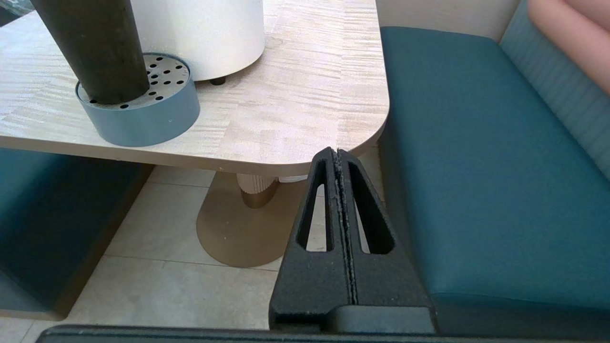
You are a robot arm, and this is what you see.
Which is nearest the camera out of the surface at <137, 251> and the surface at <296, 65>?
[A] the surface at <137, 251> [B] the surface at <296, 65>
B
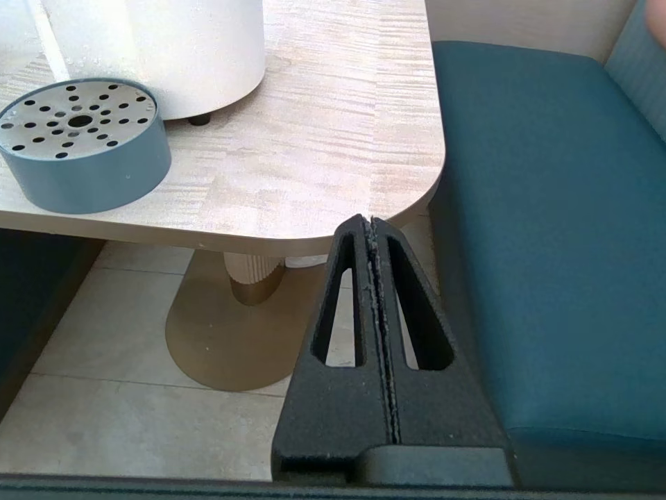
Which is nearest the camera out of the surface at <65, 392> and the surface at <497, 303>?
[A] the surface at <65, 392> [B] the surface at <497, 303>
B
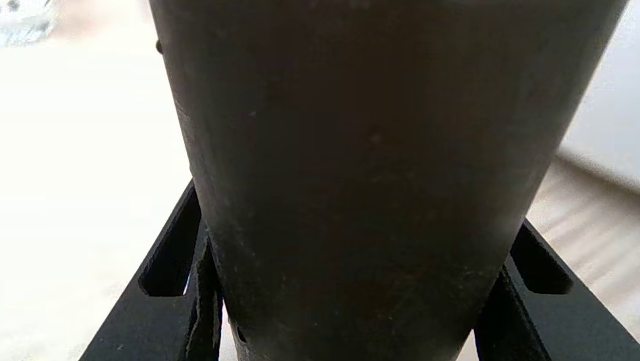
Which is nearest the camera out of the surface at <610, 152> and the surface at <589, 259>?
[A] the surface at <589, 259> [B] the surface at <610, 152>
A
